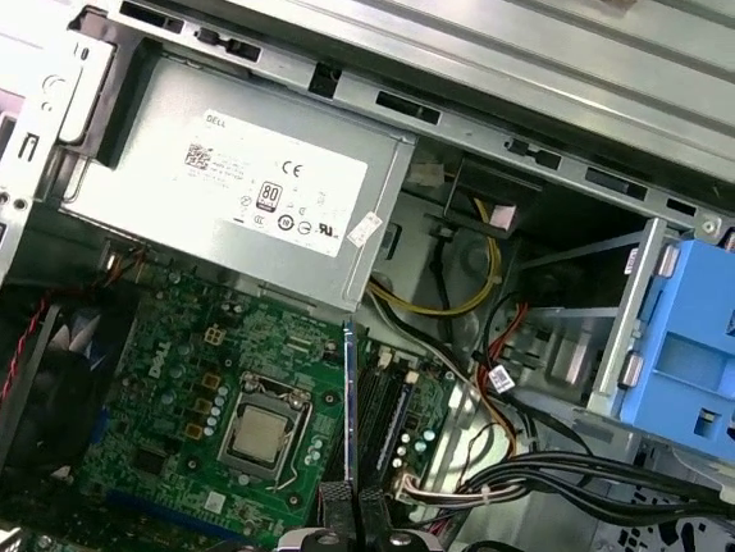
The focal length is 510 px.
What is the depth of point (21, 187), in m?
0.20
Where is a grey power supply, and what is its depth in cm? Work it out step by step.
Location: (126, 162)
Opposite edges: (209, 260), (270, 92)
Span in the image = sqrt((270 - 209)**2 + (260 - 92)**2) = 179 px
Real span ~ 7.6 cm
Depth = focal length * real span / span in the image = 510 * 7.6 / 179 = 21.7 cm
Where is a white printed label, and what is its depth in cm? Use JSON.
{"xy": [275, 185], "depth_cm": 21.6}
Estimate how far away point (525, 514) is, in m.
0.37
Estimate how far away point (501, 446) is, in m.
0.37
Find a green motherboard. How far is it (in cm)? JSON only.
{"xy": [173, 416], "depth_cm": 35.2}
